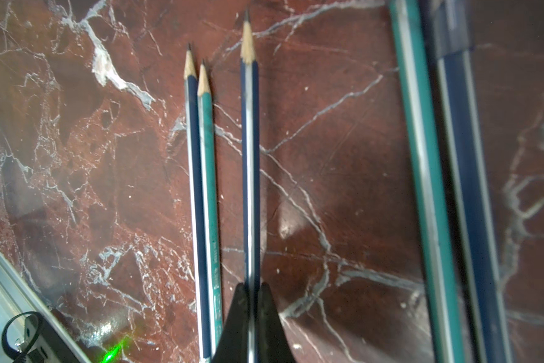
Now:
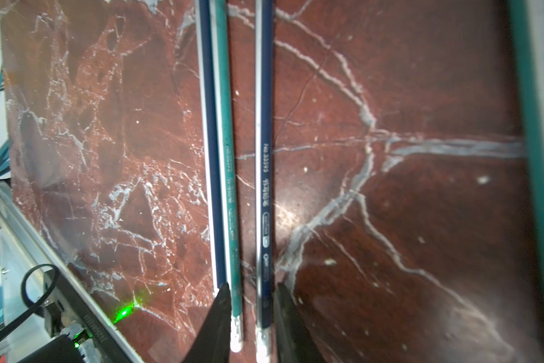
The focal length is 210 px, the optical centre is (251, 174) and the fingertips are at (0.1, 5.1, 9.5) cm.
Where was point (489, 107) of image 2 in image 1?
[405, 255]
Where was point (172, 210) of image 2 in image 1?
[162, 280]
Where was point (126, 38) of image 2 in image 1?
[121, 122]
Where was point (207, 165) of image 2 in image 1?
[195, 249]
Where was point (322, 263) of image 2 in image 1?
[291, 346]
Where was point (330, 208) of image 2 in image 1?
[297, 304]
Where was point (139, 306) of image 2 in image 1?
[127, 360]
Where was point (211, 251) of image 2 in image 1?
[198, 322]
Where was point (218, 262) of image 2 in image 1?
[204, 334]
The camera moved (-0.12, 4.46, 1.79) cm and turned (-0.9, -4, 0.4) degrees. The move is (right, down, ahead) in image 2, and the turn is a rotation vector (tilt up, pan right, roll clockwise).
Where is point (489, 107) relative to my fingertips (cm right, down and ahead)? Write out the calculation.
In image 1: (405, 255)
Lens distortion: small
Without the rotation = (405, 255) rotated by (0.9, 4, -0.4) degrees = (428, 254)
Disparity in y = 254 - 107 = 147 px
Pixels from centre = 254 - 174 = 80 px
Depth = (focal length · move down - pixels from centre · move ahead) / disparity = (210 · 4.46 - 80 · 1.79) / 147 = (936.6 - 143.2) / 147 = 793.4 / 147 = 5.4 cm
Right of the camera = (x - centre x) · depth / focal length = (489 - 251) · 5.4 / 210 = 6.1 cm
Down from the camera = (y - centre y) · depth / focal length = (107 - 174) · 5.4 / 210 = -1.7 cm
From the fingertips = (right, down, depth) - fingertips = (6.1, -1.7, 5.4) - (0.1, 5.1, 9.5) = (6.0, -6.8, -4.1) cm
If I closed now, would that point be between the fingertips? no
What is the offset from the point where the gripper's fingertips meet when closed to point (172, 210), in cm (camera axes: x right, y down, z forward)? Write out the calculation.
In image 1: (162, 280)
Lens distortion: small, but non-square pixels can throw off triangulation
Estimated depth ≈ 13.0 cm
Right of the camera = (x - centre x) · depth / focal length = (172 - 251) · 13.0 / 210 = -4.9 cm
Down from the camera = (y - centre y) · depth / focal length = (210 - 174) · 13.0 / 210 = 2.2 cm
From the fingertips = (right, down, depth) - fingertips = (-4.9, 2.2, 13.0) - (0.1, 5.1, 9.5) = (-5.0, -2.9, 3.5) cm
If I closed now, would that point be between the fingertips? no
